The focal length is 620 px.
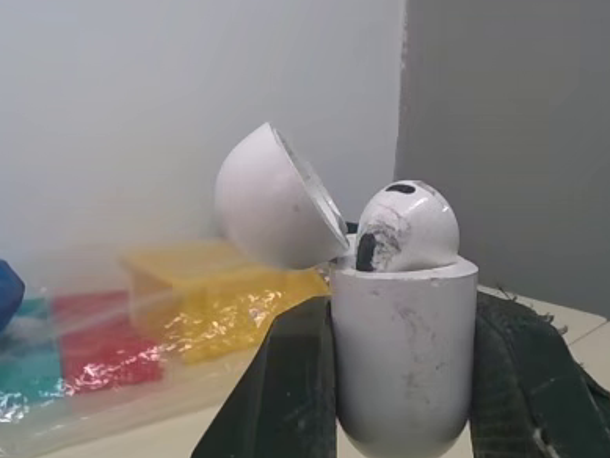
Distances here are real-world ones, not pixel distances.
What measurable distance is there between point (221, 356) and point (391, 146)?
21.39 inches

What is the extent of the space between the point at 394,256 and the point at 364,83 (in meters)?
0.82

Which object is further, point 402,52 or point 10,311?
point 402,52

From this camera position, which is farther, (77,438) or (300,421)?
(77,438)

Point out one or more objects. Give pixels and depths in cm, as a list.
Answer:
- white earbud case [402, 374]: 7.8 cm

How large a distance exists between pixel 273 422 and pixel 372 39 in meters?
0.86

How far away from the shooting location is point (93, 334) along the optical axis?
460 mm

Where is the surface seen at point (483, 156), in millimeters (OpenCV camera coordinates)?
(253, -103, 863)

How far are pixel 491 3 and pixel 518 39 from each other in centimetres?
6.2

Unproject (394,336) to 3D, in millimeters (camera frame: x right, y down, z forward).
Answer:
(11, 14, 77)

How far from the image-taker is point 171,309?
47.0 centimetres

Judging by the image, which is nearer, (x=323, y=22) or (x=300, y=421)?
(x=300, y=421)

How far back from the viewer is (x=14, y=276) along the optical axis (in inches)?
19.90

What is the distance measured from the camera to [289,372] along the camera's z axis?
0.07 m

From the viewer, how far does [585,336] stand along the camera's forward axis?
63.4cm

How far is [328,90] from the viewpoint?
0.83 metres

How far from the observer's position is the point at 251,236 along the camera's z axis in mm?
83

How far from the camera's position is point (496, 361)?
0.242 ft
